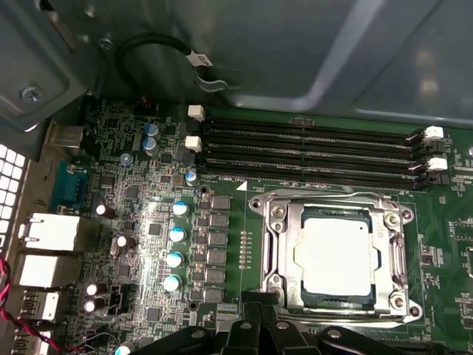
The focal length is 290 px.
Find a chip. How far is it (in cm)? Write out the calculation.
Position in the image: (219, 221)
Edge pixels: (210, 221), (228, 221)
Span in the image = 228 - 210 = 18 px
Real span ≈ 1.1 cm
Depth = focal length * real span / span in the image = 290 * 1.1 / 18 = 17.7 cm
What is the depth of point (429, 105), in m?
0.178
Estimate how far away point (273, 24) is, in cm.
13.1
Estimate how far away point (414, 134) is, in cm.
18.6
